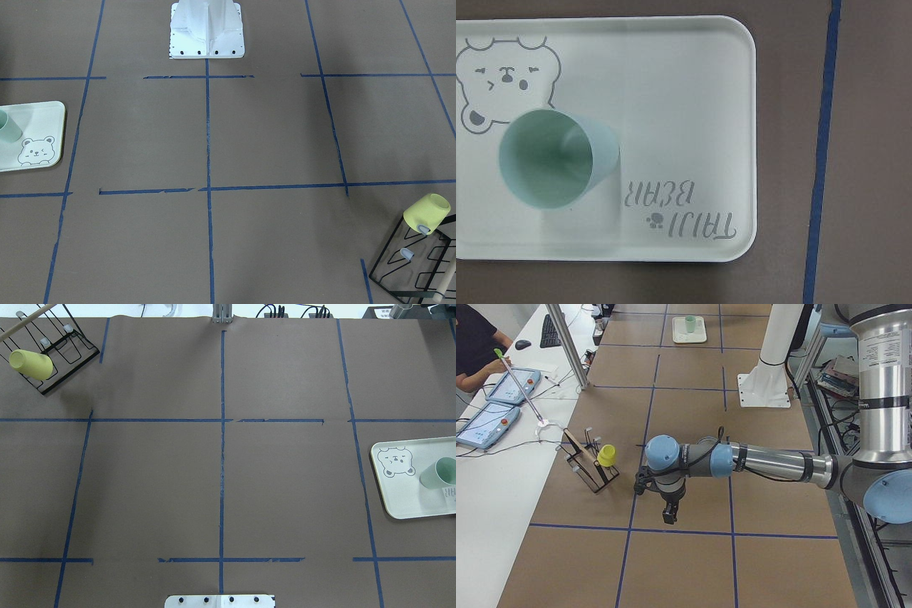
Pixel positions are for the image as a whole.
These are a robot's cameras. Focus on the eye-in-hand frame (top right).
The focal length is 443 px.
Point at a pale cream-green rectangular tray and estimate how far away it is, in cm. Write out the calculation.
Location: (690, 104)
Opposite edges: (599, 18), (599, 260)
Span in pixels = 260 - 18 = 242 px
Actual span ≈ 22.3 cm
Distance = focal length * actual span / span in pixels = 443 * 22.3 / 242 = 40.8 cm
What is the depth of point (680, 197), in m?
0.412
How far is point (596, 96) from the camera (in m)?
0.411
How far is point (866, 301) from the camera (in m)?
0.410
